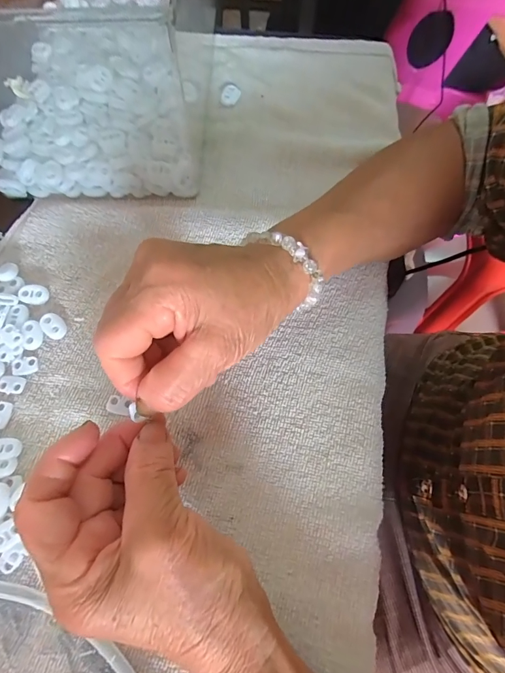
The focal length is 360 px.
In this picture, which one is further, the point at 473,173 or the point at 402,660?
the point at 402,660

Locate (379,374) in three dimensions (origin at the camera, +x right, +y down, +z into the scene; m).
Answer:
(0.091, 0.027, 0.258)

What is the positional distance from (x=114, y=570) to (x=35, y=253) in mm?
255

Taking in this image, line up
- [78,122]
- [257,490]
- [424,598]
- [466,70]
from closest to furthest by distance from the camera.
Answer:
1. [257,490]
2. [78,122]
3. [424,598]
4. [466,70]

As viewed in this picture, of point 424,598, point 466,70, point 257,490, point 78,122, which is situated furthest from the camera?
point 466,70

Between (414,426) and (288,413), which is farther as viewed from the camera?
(414,426)

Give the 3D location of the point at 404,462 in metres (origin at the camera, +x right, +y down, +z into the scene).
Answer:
(0.155, 0.129, 0.368)

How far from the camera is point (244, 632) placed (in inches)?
6.12

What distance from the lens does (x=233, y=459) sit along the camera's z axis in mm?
241

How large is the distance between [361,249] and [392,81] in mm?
245

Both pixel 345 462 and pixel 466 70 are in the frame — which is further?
pixel 466 70

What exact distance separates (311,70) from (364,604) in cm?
44.8

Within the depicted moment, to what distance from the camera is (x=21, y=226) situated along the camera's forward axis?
310 millimetres

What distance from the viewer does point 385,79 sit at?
0.360 m

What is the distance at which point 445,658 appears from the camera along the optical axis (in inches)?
13.18

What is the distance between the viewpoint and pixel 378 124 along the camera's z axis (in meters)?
0.334

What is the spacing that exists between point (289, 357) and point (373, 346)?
62 millimetres

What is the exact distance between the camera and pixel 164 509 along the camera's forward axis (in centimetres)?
15.9

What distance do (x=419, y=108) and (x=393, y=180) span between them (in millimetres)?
847

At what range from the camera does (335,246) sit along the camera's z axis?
8.37 inches

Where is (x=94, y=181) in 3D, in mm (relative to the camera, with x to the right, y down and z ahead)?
(-129, -126, 302)

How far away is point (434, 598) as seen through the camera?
34.1 centimetres

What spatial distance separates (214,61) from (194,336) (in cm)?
34.4
